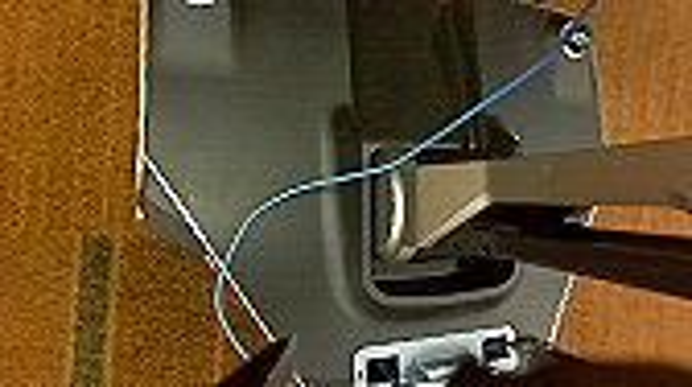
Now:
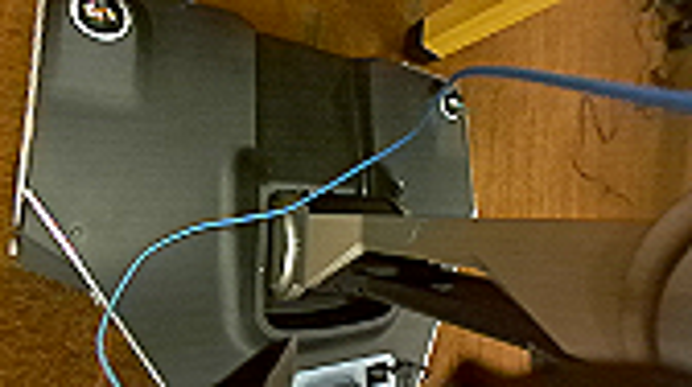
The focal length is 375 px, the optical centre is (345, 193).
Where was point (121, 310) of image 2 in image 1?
[235, 273]
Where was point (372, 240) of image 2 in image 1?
[501, 189]
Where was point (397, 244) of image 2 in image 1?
[534, 191]
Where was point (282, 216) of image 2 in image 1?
[385, 173]
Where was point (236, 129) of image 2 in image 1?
[332, 87]
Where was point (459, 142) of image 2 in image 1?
[586, 82]
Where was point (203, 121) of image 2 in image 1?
[299, 79]
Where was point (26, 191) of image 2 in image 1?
[145, 158]
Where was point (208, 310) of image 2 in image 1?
[314, 274]
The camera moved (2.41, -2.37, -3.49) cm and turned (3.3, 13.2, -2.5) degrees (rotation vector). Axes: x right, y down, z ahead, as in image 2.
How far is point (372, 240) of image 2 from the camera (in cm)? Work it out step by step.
Same point in image 1: (501, 189)
Lens distortion: small
With the camera's turn undone = (501, 189) rotated by (-3.3, -13.2, 2.5) degrees = (407, 215)
Shift in x = 407 - 372 = 35 px
Pixels from centre = 407 - 345 = 62 px
Depth = (focal length × move right - pixels from centre × move ahead) / shift = (375 × 2.41 - 62 × (-3.49)) / 35 = (903.75 - (-216.38)) / 35 = 1120.13 / 35 = 32.0 cm
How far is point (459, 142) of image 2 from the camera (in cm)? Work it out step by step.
Same point in image 1: (586, 82)
Lens distortion: small
With the camera's turn undone = (586, 82) rotated by (-3.3, -13.2, 2.5) degrees = (479, 123)
Shift in x = 479 - 459 = 20 px
Pixels from centre = 479 - 345 = 134 px
Depth = (focal length × move right - pixels from centre × move ahead) / shift = (375 × 2.41 - 134 × (-3.49)) / 20 = (903.75 - (-467.66)) / 20 = 1371.41 / 20 = 68.6 cm
